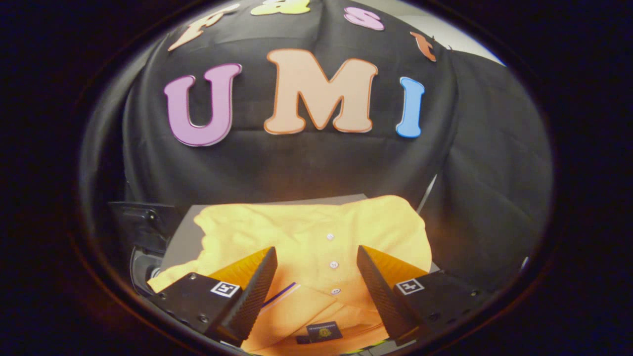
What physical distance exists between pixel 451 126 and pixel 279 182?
0.970m

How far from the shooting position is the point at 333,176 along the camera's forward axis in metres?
0.621

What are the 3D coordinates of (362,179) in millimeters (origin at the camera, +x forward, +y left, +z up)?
(670, -175, 26)

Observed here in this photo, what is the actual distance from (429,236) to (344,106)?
112.0 cm

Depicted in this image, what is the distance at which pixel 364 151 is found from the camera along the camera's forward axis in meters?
0.600

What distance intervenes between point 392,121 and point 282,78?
0.449m

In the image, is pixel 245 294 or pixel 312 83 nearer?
pixel 245 294

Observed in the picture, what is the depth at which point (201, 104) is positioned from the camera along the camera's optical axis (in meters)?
0.344

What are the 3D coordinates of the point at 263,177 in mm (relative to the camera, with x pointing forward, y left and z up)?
(536, 197, 29)

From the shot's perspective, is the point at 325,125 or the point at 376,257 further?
the point at 325,125

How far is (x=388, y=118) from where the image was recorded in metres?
0.552

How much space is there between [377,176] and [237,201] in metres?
0.593

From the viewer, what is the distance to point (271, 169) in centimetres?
53.1

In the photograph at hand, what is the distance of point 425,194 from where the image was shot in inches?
35.71

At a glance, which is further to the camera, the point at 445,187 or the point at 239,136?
the point at 445,187

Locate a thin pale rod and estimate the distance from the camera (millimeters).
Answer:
[428, 190], 905 millimeters

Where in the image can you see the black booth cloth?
(306,163)

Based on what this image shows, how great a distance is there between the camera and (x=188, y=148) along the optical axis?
404 millimetres

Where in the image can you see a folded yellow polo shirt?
[317, 237]

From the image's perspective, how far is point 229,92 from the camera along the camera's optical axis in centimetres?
35.1
